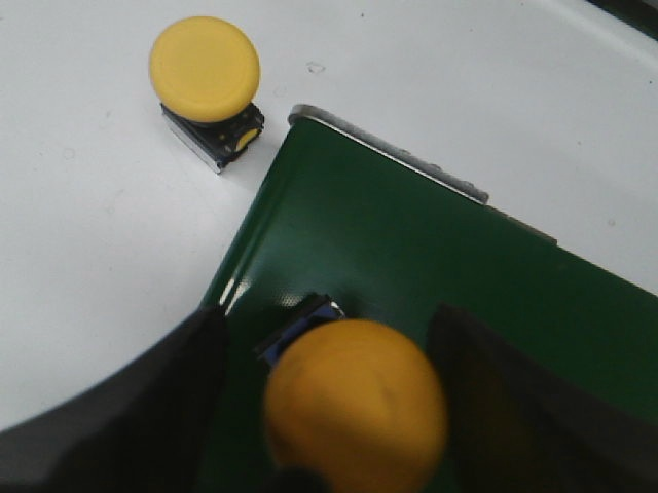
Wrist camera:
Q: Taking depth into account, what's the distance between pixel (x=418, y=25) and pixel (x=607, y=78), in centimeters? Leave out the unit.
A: 11.5
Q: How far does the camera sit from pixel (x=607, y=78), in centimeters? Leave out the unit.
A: 29.5
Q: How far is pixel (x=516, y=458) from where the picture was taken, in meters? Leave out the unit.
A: 0.082
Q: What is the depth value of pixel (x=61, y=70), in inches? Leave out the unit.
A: 9.6
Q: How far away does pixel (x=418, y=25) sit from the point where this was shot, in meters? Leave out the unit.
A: 0.280
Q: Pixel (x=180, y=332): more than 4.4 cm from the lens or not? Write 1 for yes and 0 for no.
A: 1
